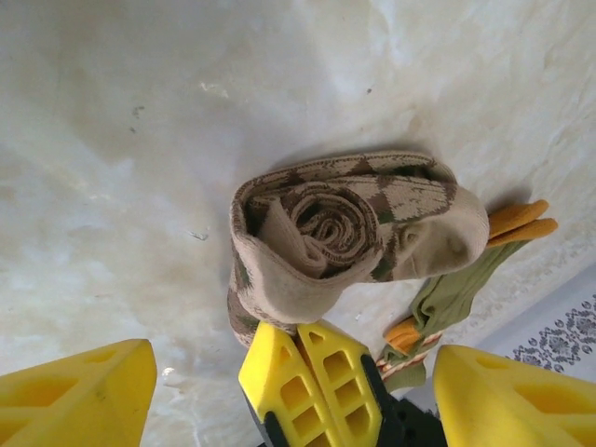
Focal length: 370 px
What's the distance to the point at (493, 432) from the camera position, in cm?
6.7 centimetres
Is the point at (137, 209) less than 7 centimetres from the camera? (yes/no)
no
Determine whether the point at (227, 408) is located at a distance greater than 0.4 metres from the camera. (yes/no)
no
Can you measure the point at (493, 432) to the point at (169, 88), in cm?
10.8 centimetres
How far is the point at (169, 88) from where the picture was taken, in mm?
99 millimetres
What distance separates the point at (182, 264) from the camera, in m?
0.151 metres
